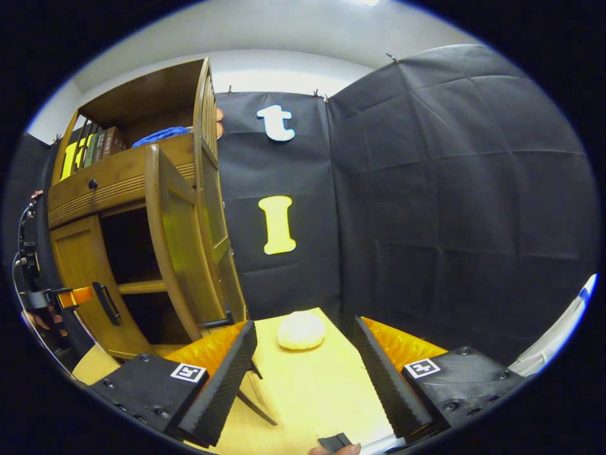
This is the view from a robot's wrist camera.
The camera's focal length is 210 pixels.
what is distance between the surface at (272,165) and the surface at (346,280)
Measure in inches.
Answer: 31.8 inches or so.
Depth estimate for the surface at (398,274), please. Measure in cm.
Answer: 77.8 centimetres or so.
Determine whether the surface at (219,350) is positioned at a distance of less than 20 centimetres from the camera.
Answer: yes
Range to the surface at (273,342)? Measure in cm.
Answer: Close to 55.1 centimetres.
